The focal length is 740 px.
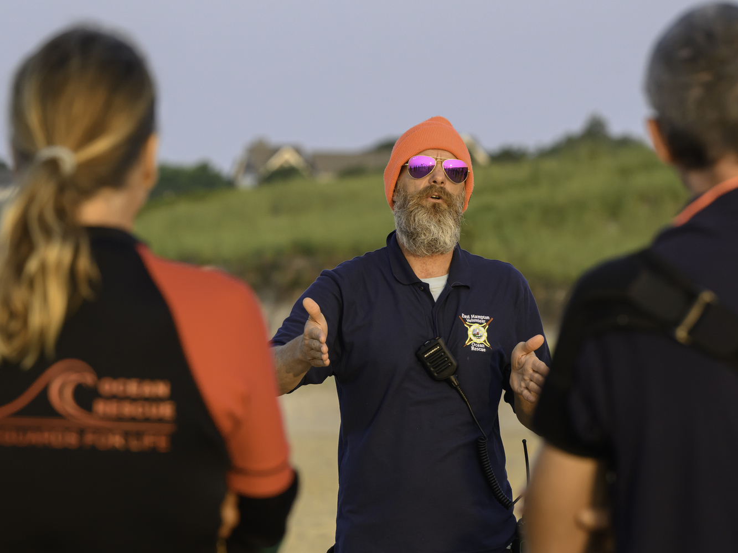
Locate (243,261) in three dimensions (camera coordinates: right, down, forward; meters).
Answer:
(-3.68, -0.45, 21.78)

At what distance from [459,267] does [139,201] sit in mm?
1920

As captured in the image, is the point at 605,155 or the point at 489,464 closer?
the point at 489,464

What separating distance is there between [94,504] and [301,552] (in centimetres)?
680

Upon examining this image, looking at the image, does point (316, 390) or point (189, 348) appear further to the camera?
point (316, 390)

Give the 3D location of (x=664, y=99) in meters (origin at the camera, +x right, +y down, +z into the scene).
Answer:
(0.63, -0.38, 1.56)

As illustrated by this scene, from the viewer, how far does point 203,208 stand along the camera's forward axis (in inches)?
1157

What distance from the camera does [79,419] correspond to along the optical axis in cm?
155

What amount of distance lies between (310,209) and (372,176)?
7430mm

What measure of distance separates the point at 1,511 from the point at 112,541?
23cm

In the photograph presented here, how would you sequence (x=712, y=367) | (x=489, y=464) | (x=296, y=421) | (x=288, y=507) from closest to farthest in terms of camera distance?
(x=712, y=367)
(x=288, y=507)
(x=489, y=464)
(x=296, y=421)

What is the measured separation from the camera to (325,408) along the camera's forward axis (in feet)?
57.5

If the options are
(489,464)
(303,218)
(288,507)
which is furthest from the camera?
(303,218)

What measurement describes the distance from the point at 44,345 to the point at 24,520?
0.36 metres

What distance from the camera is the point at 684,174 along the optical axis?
5.29 feet

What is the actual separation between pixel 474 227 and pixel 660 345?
21963 millimetres

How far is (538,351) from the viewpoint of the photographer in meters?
3.23

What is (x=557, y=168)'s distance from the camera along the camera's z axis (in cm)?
2812

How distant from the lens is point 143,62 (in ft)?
5.52

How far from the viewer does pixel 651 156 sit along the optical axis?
27.7m

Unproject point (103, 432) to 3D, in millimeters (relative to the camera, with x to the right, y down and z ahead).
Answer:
(-555, 327, 1553)

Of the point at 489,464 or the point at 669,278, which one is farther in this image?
the point at 489,464

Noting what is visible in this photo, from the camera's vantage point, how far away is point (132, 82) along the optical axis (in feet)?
5.34
